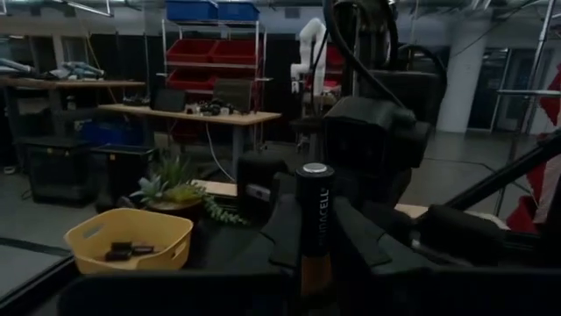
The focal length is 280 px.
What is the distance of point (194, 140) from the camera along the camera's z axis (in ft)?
10.635

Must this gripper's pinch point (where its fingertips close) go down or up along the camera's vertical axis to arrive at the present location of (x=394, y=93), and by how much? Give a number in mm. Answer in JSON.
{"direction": "up", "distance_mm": 74}

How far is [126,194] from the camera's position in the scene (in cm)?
215.8

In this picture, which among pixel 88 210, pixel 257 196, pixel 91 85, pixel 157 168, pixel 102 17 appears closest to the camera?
pixel 257 196

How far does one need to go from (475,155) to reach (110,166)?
432.7cm

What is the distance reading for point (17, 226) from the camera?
1.993m

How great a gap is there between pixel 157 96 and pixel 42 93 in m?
1.369

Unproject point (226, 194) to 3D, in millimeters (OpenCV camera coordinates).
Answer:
(-125, 76, 636)

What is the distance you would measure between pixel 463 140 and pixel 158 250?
17.342ft

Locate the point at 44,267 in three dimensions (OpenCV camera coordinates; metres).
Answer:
(-1.360, 0.610, 1.604)

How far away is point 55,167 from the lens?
227.0cm

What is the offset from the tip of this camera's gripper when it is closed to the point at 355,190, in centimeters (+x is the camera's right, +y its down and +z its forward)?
(4.2, 0.3, 9.4)

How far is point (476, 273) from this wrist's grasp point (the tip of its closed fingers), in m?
0.076

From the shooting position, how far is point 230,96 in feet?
9.604

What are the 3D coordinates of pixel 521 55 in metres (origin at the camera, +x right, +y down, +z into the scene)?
(3.456, -1.508, 4.052)

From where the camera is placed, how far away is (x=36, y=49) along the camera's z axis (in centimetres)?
369.3

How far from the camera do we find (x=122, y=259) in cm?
41.4

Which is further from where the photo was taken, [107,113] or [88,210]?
[107,113]

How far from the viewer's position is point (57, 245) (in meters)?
1.796

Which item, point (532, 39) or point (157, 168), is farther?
point (532, 39)

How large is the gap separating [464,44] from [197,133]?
4.040 meters

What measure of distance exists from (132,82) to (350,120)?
3903 mm

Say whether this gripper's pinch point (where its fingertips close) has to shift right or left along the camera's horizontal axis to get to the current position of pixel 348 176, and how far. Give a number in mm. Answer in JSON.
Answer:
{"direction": "right", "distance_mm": 38}

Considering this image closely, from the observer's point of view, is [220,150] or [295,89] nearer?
[295,89]

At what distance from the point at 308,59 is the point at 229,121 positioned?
82.6 cm

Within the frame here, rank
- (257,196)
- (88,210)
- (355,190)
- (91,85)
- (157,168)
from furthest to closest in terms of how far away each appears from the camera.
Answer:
(91,85) > (88,210) > (157,168) > (257,196) > (355,190)

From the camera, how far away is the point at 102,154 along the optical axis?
2.172 metres
